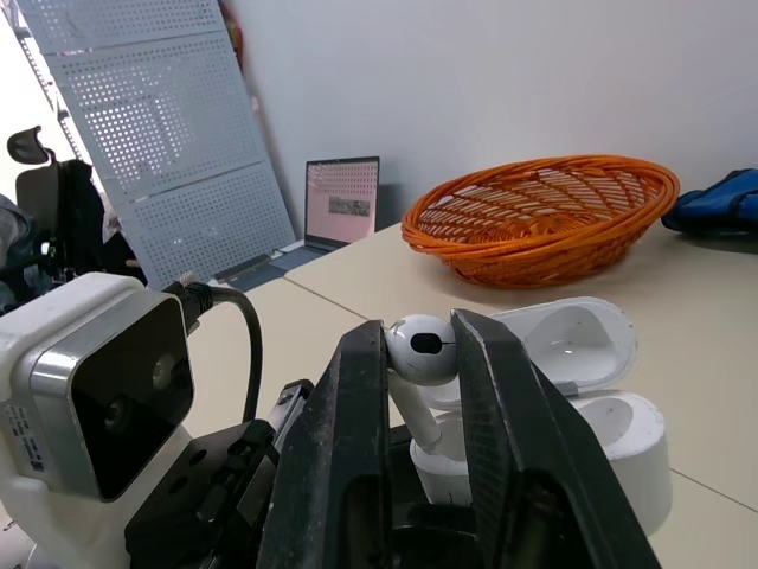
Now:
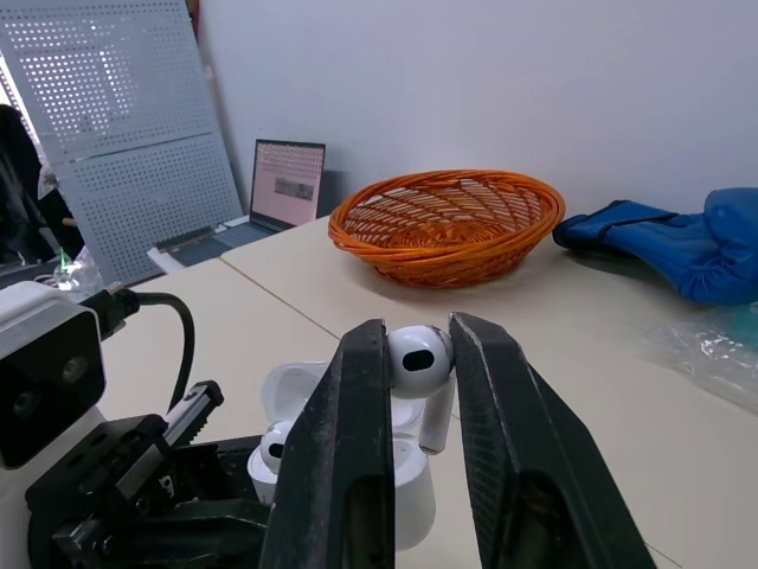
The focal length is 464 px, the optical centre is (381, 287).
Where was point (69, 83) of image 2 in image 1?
[128, 132]
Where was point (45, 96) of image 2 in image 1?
[108, 147]
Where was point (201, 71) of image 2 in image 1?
[248, 103]
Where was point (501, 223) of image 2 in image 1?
[592, 212]
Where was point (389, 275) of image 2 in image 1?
[475, 278]
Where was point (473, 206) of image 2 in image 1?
[555, 198]
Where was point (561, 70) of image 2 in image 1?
[651, 32]
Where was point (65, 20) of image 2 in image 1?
[121, 68]
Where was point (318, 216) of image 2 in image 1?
[377, 230]
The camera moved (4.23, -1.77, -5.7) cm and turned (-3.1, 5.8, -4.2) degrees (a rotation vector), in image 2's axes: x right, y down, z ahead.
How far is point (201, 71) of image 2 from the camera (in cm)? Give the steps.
In image 1: (248, 103)
Lens distortion: small
With the camera's turn undone = (248, 103) rotated by (3.1, -5.8, 4.2) degrees = (207, 55)
Disparity in y = 55 − 71 = -16 px
Pixels from centre = 55 − 287 = -232 px
Depth = (focal length × move down − pixels from centre × move ahead) ÷ disparity = (464 × (-1.77) − (-232) × (-5.7)) ÷ (-16) = (-821.28 − 1322.4) ÷ (-16) = -2143.68 ÷ (-16) = 134.0 cm
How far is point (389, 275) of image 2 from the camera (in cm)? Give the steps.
In image 1: (475, 278)
Lens distortion: small
With the camera's turn undone = (475, 278) rotated by (3.1, -5.8, 4.2) degrees = (428, 258)
Disparity in x = 428 − 389 = 39 px
Pixels from centre = 428 − 381 = 47 px
Depth = (focal length × move right − pixels from centre × move ahead) ÷ disparity = (464 × 4.23 − 47 × (-5.7)) ÷ 39 = (1962.72 − (-267.9)) ÷ 39 = 2230.62 ÷ 39 = 57.2 cm
